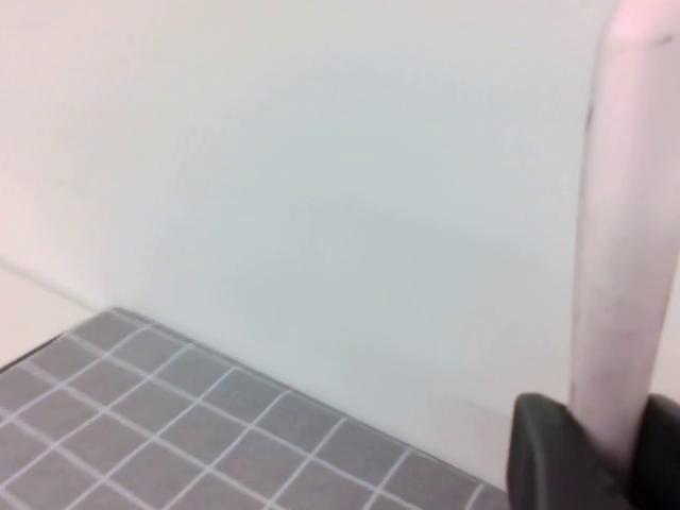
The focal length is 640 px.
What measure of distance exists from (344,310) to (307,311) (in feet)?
0.100

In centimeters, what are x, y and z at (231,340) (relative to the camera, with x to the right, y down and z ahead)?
(-7.8, 5.2, 47.0)

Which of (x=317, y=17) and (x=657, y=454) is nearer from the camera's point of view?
(x=657, y=454)

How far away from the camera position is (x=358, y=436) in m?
0.394

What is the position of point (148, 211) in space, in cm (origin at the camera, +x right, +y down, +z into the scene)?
(-13.2, -4.0, 45.0)

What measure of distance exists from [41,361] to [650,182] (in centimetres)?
47.8

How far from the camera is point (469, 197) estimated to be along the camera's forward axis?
30.3 cm

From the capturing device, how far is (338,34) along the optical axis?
0.302 meters

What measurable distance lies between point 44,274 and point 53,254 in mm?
36

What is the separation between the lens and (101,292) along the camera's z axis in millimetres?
538

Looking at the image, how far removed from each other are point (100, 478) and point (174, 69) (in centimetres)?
24.0

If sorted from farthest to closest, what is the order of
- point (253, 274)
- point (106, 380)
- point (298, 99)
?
point (106, 380)
point (253, 274)
point (298, 99)

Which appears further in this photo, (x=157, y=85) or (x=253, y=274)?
(x=253, y=274)

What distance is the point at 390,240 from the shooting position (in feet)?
1.122

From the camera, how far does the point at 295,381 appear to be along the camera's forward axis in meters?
0.443

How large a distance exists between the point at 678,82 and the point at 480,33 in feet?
0.694

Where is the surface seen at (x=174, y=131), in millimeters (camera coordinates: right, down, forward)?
(-100, -85, 396)

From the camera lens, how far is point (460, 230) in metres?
0.314

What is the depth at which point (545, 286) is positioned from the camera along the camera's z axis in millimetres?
303

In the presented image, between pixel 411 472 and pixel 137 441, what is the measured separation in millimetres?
168

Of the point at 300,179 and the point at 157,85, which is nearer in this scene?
the point at 300,179

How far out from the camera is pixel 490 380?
35.0 cm

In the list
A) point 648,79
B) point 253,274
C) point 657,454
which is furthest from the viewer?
point 253,274
